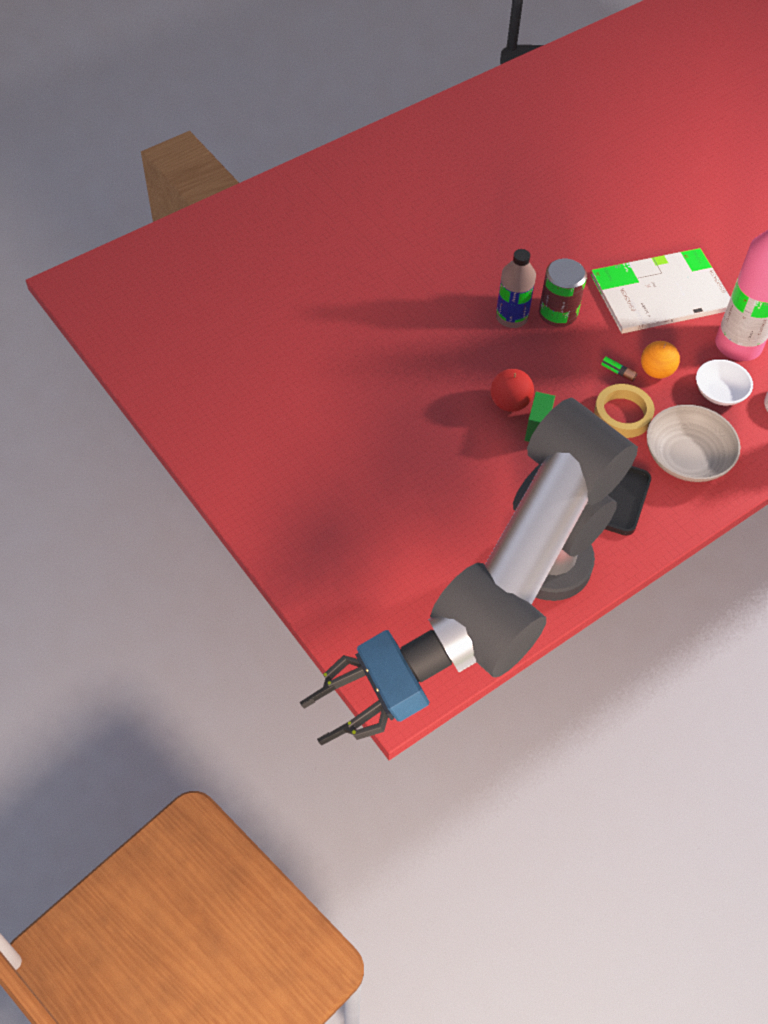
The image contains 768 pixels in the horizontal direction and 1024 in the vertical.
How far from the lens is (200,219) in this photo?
2.425m

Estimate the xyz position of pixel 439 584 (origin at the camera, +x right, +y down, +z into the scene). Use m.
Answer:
(0.089, 0.117, 1.974)

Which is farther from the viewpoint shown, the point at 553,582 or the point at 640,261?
the point at 640,261

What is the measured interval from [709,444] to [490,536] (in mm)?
437

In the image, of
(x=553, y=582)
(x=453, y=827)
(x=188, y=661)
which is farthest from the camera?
(x=188, y=661)

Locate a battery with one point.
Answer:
[619,368]

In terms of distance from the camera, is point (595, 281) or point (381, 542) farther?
point (595, 281)

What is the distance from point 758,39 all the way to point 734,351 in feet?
3.231

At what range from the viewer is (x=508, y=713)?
2694mm

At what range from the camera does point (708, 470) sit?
6.916 ft

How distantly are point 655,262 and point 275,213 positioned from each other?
753 mm

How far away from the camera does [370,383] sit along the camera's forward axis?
7.228 ft

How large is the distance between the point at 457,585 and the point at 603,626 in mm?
1277

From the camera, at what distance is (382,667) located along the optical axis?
1.635 m

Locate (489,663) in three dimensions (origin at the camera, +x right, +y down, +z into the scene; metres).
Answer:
(0.138, 0.198, 1.604)

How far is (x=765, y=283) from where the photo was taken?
209.2cm

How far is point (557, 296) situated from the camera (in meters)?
2.224

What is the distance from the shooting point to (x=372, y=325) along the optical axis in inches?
89.80

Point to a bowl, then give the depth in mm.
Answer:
[693, 443], 2142 mm
